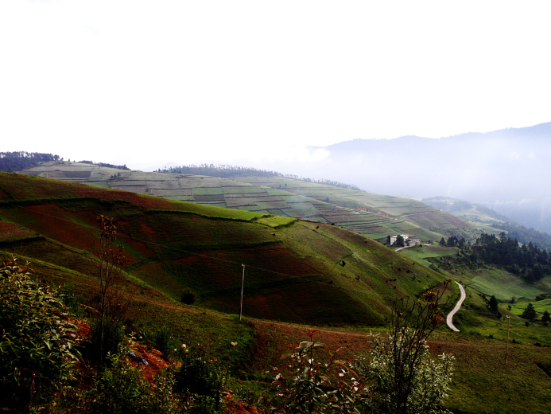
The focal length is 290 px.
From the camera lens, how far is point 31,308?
6.23m

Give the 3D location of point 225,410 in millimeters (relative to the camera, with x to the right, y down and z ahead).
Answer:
(-1587, 6522, 9252)

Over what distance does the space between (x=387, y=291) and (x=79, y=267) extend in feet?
173

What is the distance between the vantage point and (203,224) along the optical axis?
194ft

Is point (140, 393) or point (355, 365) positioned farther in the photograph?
point (355, 365)

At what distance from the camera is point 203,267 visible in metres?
46.5

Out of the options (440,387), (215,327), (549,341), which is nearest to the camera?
(440,387)

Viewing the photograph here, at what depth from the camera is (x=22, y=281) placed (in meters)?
6.67

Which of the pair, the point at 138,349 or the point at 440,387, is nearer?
the point at 440,387

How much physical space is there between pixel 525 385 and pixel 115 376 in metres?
39.0

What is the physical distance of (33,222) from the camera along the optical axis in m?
45.9

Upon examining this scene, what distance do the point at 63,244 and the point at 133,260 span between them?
29.7 ft

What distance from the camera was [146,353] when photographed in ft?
43.6

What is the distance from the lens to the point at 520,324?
6470cm

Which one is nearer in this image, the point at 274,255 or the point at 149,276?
the point at 149,276

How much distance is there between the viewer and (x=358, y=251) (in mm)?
73976

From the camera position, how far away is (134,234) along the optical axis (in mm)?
50908

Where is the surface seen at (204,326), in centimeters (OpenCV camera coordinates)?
(-564, 965, 2327)

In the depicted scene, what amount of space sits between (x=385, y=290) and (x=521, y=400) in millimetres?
32284

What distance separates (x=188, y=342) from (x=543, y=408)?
104ft

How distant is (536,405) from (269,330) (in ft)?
82.6

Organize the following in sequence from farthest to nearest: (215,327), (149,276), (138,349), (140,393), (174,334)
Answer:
(149,276), (215,327), (174,334), (138,349), (140,393)

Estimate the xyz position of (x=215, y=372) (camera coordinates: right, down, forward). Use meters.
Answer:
(-2.11, 5.93, 10.32)
